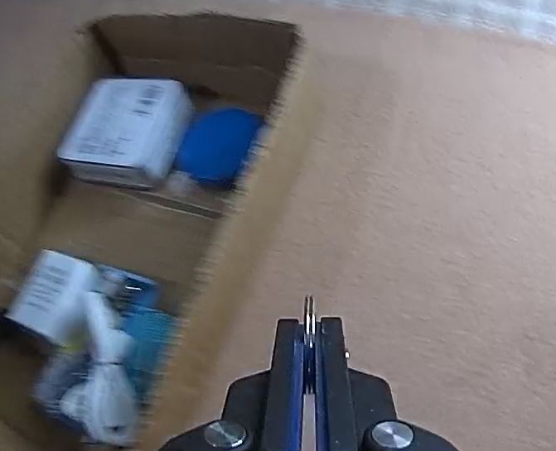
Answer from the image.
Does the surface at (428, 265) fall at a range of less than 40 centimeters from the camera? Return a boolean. true
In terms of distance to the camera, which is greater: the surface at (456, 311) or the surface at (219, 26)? the surface at (219, 26)
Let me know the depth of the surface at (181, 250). 27.8 centimeters
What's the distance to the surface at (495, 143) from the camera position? 26.6 centimeters
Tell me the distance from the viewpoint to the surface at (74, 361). 23.8 centimeters
